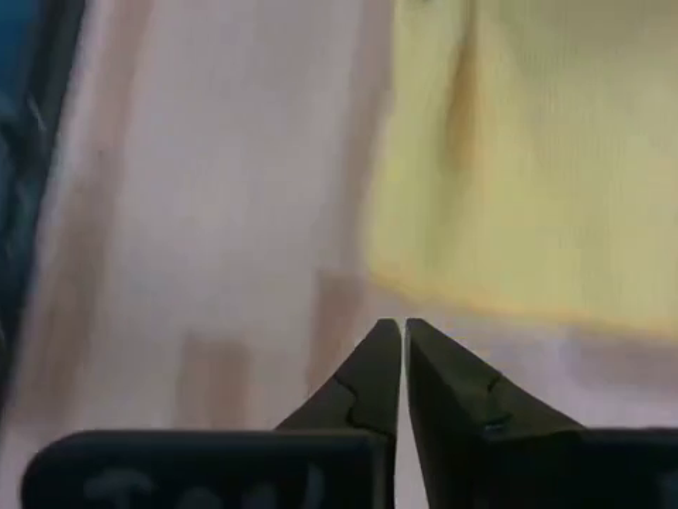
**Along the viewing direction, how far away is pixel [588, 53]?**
Roughly 16.5 cm.

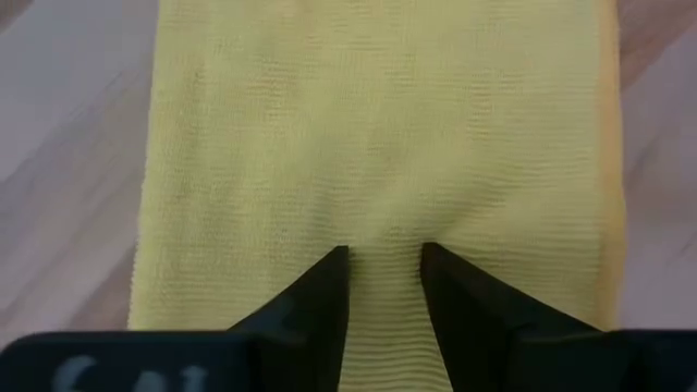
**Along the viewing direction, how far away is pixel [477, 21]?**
Roughly 11.0 cm.

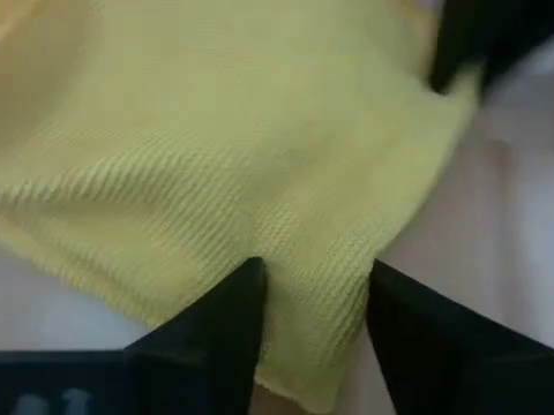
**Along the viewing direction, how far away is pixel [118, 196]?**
Roughly 10.4 cm.

